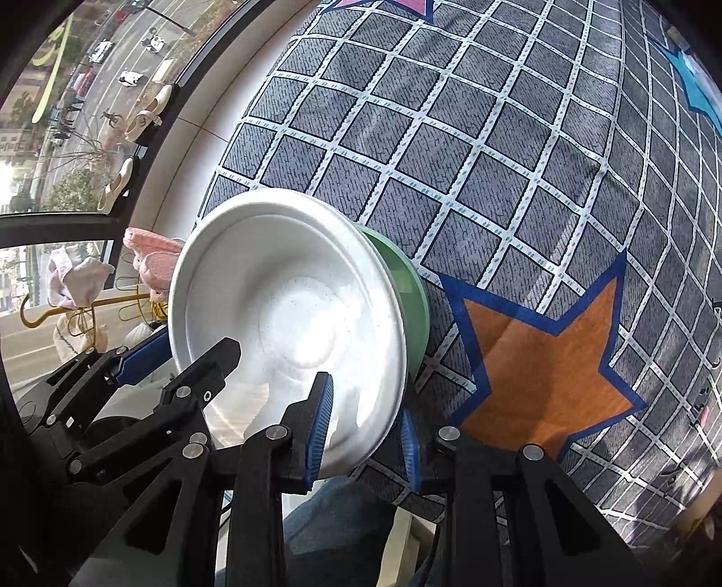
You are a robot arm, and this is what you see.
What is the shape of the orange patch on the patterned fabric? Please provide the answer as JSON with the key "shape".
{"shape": "star"}
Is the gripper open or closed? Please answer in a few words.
Open, with the jaws apart.
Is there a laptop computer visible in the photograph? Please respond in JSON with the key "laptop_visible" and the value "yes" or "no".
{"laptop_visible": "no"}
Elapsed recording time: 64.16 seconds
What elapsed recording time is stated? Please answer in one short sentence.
The stated elapsed recording time is 64.16 seconds.
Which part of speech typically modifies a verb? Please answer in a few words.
An adverb.
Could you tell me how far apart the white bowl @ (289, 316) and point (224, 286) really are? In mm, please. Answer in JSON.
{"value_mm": 42}
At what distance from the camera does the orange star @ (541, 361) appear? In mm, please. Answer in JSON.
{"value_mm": 167}
